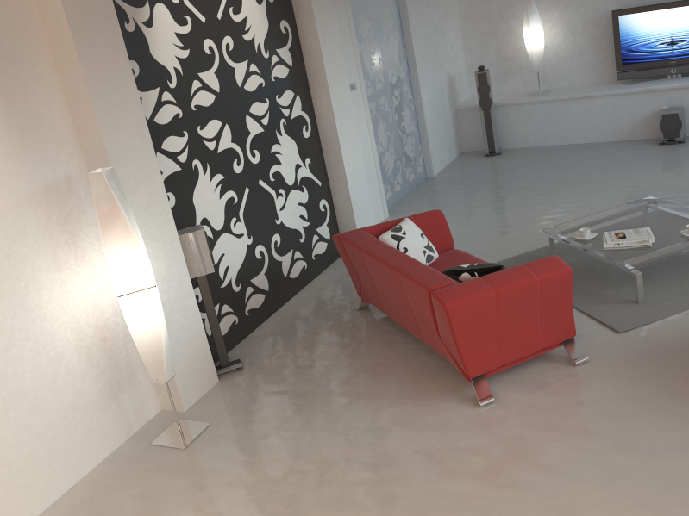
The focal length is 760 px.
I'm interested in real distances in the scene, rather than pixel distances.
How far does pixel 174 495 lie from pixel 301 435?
0.81 metres

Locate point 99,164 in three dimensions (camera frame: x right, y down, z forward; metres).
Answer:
(-1.50, -0.57, 4.70)

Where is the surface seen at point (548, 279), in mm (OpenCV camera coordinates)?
(1239, 131, 4628)

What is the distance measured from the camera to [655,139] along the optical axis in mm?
9282

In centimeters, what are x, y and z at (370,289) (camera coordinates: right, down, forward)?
(19, 23, 570)

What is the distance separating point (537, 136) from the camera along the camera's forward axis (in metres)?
10.0

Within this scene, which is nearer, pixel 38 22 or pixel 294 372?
pixel 38 22

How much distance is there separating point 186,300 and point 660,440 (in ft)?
10.2

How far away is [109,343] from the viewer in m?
4.93

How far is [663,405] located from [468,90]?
730 cm

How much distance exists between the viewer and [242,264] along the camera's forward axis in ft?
20.2

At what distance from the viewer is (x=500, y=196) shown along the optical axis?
835cm

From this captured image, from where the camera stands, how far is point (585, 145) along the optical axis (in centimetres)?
968

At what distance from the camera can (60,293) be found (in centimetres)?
460

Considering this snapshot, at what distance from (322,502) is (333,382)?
49.5 inches

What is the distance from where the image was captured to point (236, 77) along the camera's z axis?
19.9 feet

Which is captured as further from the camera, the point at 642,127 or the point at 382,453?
the point at 642,127

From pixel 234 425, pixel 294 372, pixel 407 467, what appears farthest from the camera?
pixel 294 372

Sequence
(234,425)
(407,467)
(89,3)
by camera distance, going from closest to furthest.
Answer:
1. (407,467)
2. (89,3)
3. (234,425)

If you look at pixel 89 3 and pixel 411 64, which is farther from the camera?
pixel 411 64

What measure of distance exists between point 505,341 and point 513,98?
6.13 meters

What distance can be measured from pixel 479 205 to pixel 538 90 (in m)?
2.98

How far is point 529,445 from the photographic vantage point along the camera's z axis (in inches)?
163
